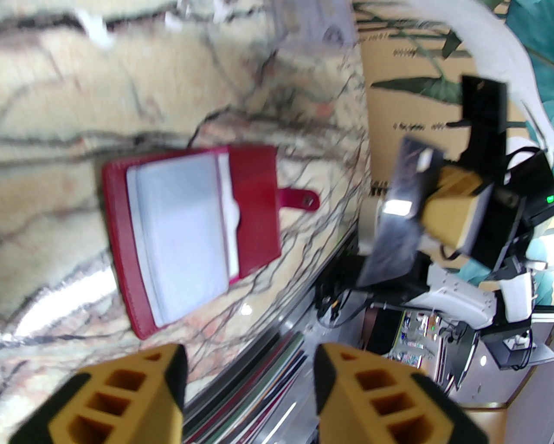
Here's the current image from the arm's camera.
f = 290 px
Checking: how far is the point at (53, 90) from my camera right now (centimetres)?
9.9

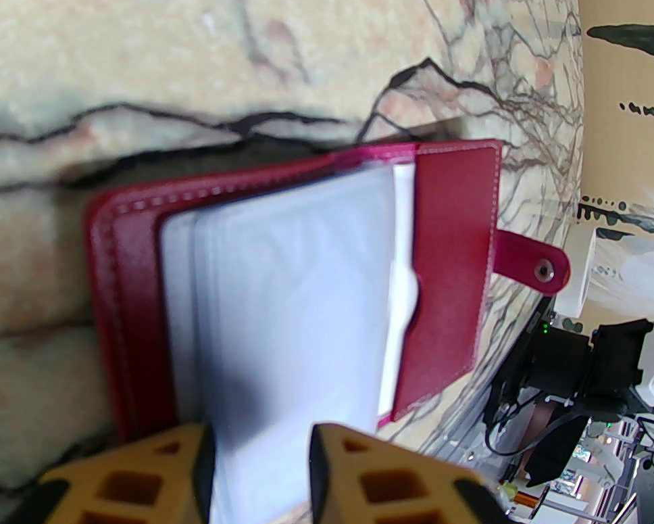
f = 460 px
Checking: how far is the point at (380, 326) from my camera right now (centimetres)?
12.7

